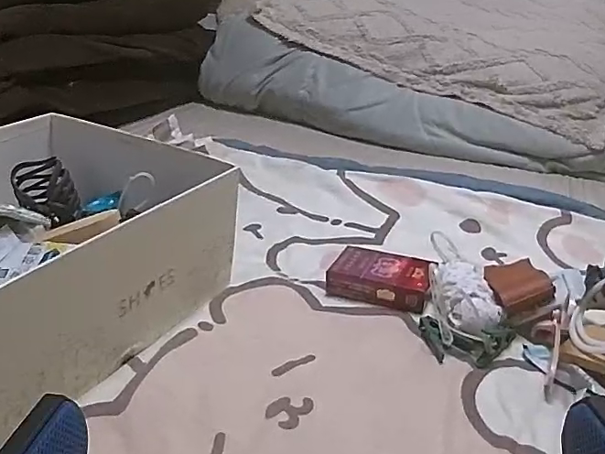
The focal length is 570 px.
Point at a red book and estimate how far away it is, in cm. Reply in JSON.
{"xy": [370, 275], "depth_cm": 48.0}
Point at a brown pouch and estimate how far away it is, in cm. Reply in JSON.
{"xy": [517, 284], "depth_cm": 44.5}
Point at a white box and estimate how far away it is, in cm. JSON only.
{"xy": [59, 325], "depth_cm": 32.3}
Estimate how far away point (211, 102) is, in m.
1.09
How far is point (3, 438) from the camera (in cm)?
29.4
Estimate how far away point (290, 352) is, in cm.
41.3
